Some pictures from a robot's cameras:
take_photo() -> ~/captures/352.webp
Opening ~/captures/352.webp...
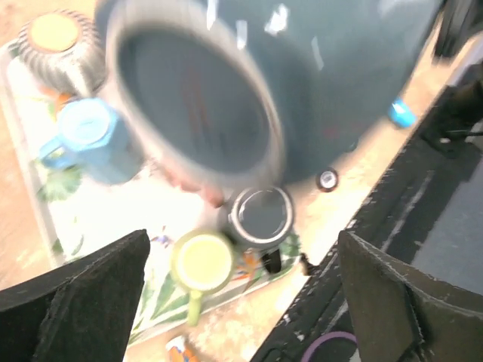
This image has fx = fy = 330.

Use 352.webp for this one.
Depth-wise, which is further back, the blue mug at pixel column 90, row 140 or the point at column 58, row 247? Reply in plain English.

Of the pair the blue mug at pixel column 90, row 140 and the point at column 58, row 247, the one farther out is the point at column 58, row 247.

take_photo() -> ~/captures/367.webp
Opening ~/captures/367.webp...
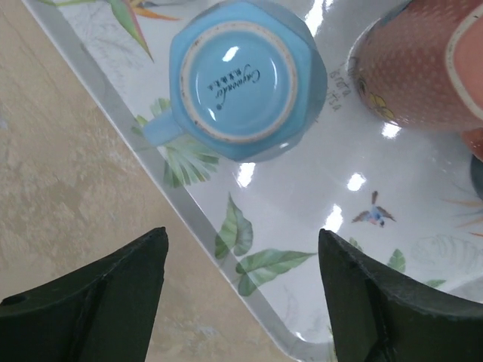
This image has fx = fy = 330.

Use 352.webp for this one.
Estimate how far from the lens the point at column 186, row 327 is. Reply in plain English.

The point at column 186, row 327 appears at a camera distance of 42 centimetres.

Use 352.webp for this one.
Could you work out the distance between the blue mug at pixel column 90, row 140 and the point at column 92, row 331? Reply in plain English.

The estimated distance from the point at column 92, row 331 to the blue mug at pixel column 90, row 140 is 29 centimetres.

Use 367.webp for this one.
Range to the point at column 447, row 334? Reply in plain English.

The image puts the point at column 447, row 334 at a depth of 5 centimetres.

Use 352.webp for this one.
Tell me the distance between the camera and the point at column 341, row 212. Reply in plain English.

Relative to the camera, the point at column 341, row 212 sits at a depth of 49 centimetres.

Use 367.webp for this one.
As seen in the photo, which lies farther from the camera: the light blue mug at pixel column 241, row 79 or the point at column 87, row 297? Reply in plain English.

Measured from the camera, the farther of the light blue mug at pixel column 241, row 79 and the point at column 87, row 297 is the light blue mug at pixel column 241, row 79.

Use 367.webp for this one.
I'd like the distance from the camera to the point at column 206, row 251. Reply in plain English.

Looking through the camera, the point at column 206, row 251 is about 26 centimetres away.

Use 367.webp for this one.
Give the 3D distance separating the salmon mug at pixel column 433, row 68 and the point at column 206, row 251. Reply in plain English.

Measured in 3D, the distance from the salmon mug at pixel column 433, row 68 to the point at column 206, row 251 is 20 centimetres.

